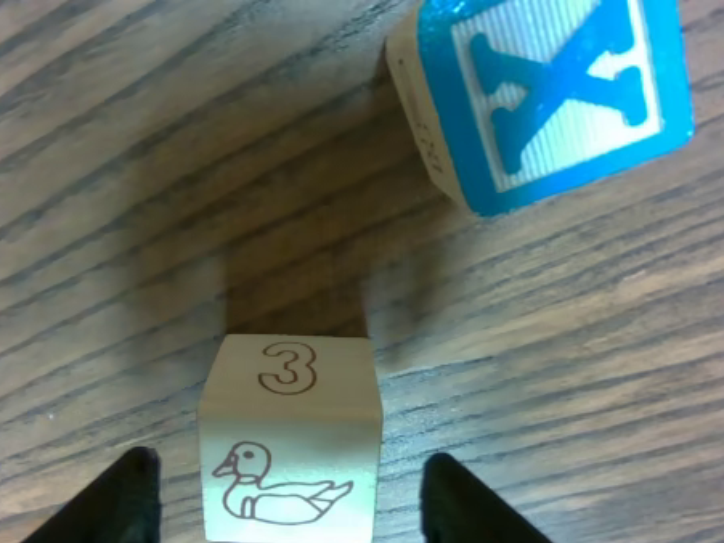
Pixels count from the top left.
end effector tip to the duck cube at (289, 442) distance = 1.3 cm
